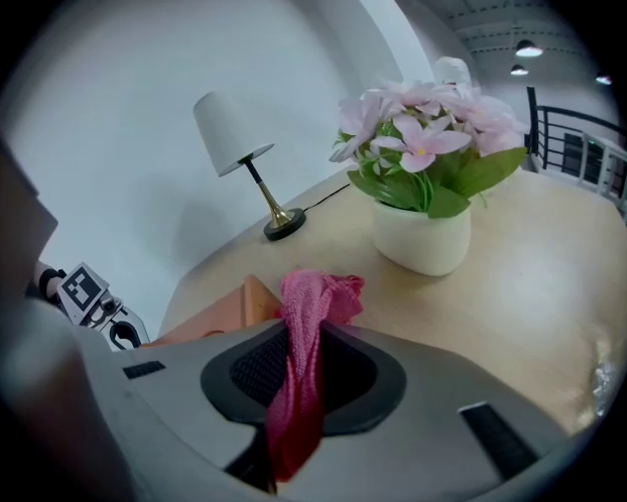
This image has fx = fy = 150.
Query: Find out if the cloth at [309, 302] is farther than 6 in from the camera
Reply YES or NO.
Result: NO
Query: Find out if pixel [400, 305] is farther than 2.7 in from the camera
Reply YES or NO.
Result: YES
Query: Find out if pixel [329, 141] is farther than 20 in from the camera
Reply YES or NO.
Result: YES
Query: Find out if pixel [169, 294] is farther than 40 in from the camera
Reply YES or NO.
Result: NO
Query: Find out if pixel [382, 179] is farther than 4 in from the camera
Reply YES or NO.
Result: YES
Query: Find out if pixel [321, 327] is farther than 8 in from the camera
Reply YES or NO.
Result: NO
